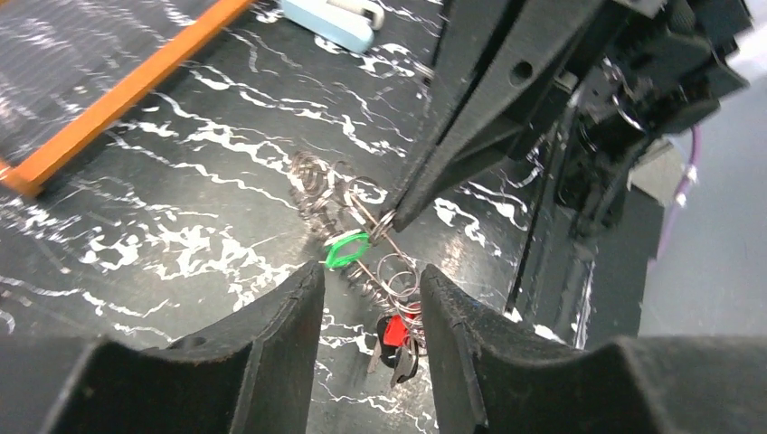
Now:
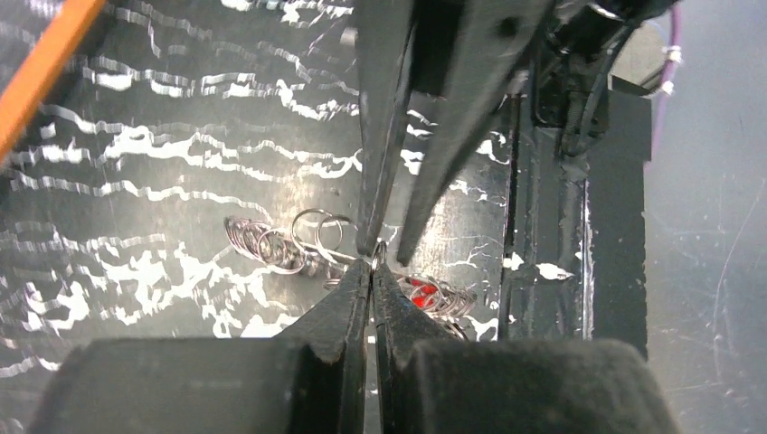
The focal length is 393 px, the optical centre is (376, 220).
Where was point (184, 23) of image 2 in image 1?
[280, 55]
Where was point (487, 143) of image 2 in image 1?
[510, 208]
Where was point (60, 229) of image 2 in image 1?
[135, 190]
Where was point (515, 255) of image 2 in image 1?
[515, 311]
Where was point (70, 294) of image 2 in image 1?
[126, 244]
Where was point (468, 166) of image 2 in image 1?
[489, 223]
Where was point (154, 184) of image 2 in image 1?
[221, 172]
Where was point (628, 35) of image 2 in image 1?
[649, 144]
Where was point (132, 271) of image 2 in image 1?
[182, 239]
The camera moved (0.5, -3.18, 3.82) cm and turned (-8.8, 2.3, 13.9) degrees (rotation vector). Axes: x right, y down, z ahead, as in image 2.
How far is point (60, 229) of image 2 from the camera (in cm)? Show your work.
In image 1: (135, 190)
Lens distortion: small
Without the rotation = (135, 190) rotated by (8.8, -2.3, -13.9) degrees = (102, 191)
Parallax in x = 102 - 60 = 42 px
Pixels from centre = 102 - 376 = -274 px
Depth = (focal length * move right - pixels from centre * move ahead) / parallax = (393 * 0.5 - (-274) * 3.82) / 42 = (196.5 - (-1046.68)) / 42 = 1243.18 / 42 = 29.6 cm
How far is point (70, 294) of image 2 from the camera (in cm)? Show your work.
In image 1: (126, 244)
Lens distortion: small
Without the rotation = (126, 244) rotated by (8.8, -2.3, -13.9) degrees = (112, 246)
Parallax in y = 246 - 294 = -48 px
Pixels from centre = 246 - 220 = 26 px
Depth = (focal length * move down - pixels from centre * move ahead) / parallax = (393 * (-3.18) - 26 * 3.82) / (-48) = (-1249.74 - 99.32) / (-48) = -1349.06 / (-48) = 28.1 cm
